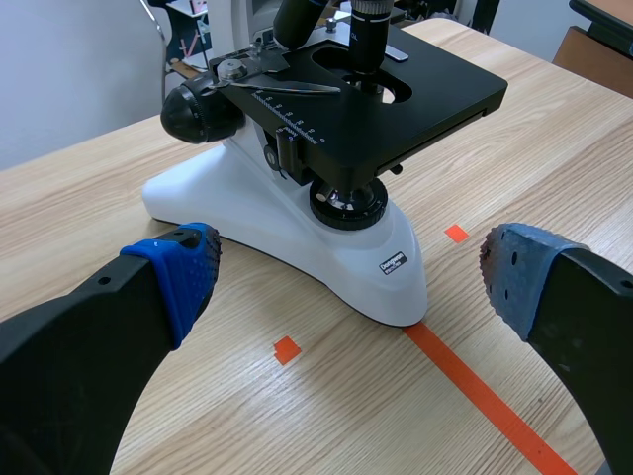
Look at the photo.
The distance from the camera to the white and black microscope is 22.7 cm.
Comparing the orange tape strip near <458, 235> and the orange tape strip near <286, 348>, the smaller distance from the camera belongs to the orange tape strip near <286, 348>.
